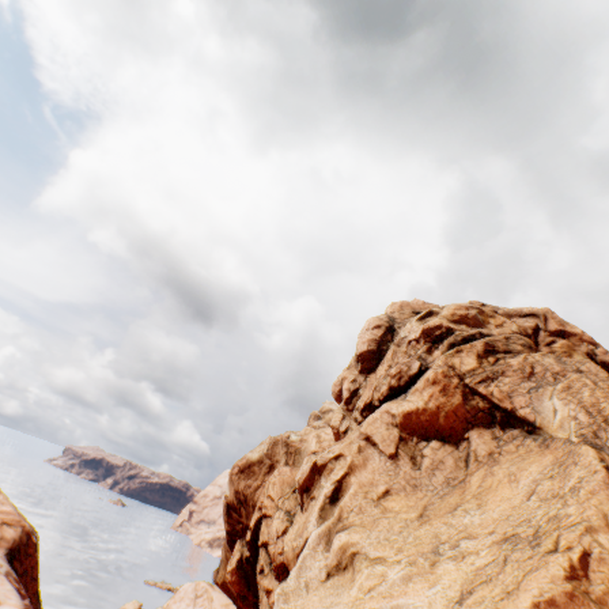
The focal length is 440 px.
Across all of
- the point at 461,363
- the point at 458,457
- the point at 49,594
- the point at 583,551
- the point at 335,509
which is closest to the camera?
the point at 583,551

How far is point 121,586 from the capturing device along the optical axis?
77.3 metres

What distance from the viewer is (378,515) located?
62.2ft

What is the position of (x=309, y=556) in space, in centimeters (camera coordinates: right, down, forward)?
(15, 986, 1760)

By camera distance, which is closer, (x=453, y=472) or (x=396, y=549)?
(x=396, y=549)

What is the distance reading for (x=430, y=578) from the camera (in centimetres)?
1554

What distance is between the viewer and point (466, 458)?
2140cm

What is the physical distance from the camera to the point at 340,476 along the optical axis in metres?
20.9

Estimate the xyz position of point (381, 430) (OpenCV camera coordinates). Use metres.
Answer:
(3.85, 6.36, 22.63)

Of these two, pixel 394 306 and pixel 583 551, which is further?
pixel 394 306

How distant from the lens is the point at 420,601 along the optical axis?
1478 centimetres

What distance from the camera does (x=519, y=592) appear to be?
13890mm

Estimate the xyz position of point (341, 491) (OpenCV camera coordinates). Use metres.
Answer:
(1.67, 8.54, 20.48)

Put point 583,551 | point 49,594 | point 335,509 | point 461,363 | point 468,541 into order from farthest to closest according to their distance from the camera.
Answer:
point 49,594 → point 461,363 → point 335,509 → point 468,541 → point 583,551

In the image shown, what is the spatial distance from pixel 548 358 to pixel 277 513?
667 inches

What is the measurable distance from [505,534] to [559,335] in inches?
745

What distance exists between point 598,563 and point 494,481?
4681 millimetres

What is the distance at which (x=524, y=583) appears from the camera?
46.4 feet

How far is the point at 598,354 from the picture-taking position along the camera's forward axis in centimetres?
3031

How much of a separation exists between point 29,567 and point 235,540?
59.8 ft

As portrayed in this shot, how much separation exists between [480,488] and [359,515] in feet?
17.2

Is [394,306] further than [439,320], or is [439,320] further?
[394,306]

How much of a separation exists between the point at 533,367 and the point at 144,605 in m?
76.5
